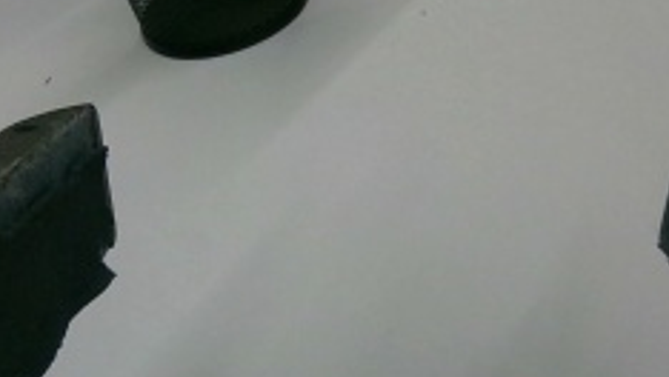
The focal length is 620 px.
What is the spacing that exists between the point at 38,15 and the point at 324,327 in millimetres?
275

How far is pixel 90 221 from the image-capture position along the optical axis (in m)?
0.092

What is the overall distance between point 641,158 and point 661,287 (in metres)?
0.047

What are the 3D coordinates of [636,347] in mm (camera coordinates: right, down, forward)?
(71, 37, 145)

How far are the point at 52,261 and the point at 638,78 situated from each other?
0.648 ft

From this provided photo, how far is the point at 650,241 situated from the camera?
165 millimetres

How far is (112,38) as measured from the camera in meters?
0.307

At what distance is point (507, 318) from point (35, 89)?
235mm

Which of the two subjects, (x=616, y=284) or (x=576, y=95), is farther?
(x=576, y=95)

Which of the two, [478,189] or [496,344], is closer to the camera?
[496,344]

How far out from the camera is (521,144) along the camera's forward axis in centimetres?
20.0

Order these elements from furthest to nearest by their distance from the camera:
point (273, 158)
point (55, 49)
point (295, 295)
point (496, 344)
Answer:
point (55, 49) > point (273, 158) > point (295, 295) > point (496, 344)

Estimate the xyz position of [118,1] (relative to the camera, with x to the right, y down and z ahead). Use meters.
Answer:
(-0.119, -0.103, 0.338)

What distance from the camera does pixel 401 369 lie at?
0.153 metres

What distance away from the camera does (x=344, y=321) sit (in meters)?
0.166

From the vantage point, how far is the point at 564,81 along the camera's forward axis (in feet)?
0.714

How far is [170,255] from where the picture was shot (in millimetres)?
195

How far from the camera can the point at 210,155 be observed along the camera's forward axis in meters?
0.227

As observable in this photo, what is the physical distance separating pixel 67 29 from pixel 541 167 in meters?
0.257

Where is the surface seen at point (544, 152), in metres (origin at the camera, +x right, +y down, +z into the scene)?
(0.067, -0.011, 0.195)

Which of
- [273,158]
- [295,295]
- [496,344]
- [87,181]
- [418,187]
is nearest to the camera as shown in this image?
[87,181]

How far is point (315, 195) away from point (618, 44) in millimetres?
128
